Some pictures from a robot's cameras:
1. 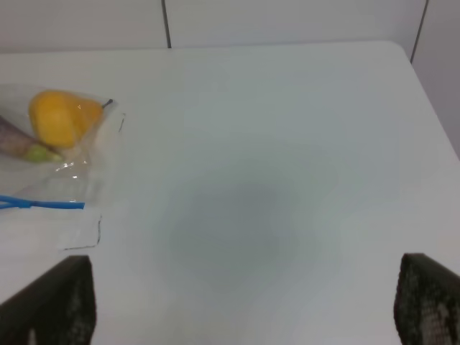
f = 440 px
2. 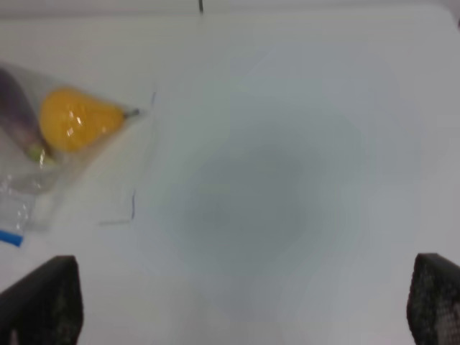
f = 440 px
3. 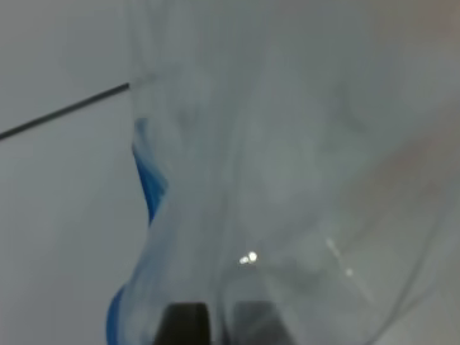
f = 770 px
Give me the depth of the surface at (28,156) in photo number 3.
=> 543 millimetres.
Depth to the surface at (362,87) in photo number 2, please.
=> 559 millimetres.
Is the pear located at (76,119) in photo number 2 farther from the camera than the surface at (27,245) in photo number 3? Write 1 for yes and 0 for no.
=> 0
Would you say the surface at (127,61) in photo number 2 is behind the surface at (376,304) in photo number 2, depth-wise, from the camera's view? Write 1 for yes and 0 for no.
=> 1
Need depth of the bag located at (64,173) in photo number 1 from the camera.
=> 507 millimetres.
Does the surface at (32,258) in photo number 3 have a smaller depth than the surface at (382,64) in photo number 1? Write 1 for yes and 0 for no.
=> 1
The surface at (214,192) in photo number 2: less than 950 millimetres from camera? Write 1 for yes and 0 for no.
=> 1
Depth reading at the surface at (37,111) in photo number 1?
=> 518 millimetres.
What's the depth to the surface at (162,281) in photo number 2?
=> 407 millimetres.
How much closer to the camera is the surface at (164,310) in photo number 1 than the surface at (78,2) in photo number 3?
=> 134 millimetres.
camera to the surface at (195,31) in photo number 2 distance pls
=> 646 millimetres.
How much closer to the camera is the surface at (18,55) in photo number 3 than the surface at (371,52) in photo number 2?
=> 80 millimetres.
